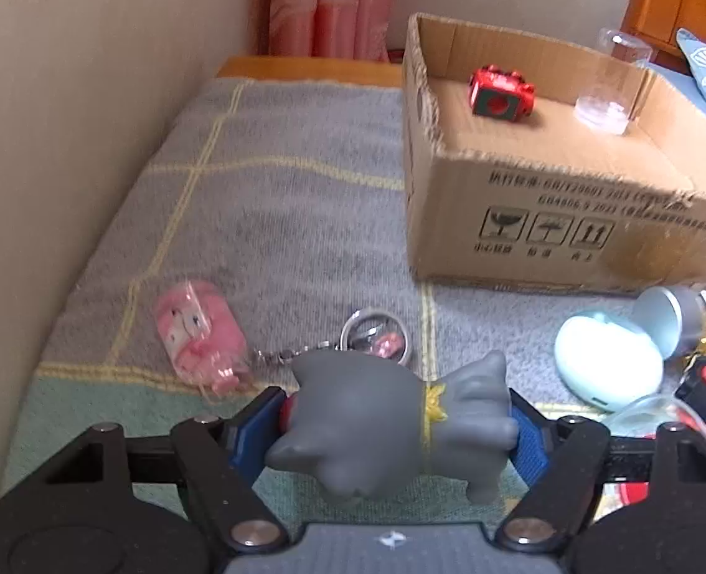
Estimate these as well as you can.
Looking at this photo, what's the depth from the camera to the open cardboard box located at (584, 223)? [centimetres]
about 19.9 centimetres

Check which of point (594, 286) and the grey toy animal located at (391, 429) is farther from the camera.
point (594, 286)

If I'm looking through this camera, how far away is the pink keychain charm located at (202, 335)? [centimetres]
about 17.9 centimetres

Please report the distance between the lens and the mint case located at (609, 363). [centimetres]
about 18.5 centimetres

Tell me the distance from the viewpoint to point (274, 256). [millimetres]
about 238 millimetres

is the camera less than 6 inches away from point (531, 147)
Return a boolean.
false

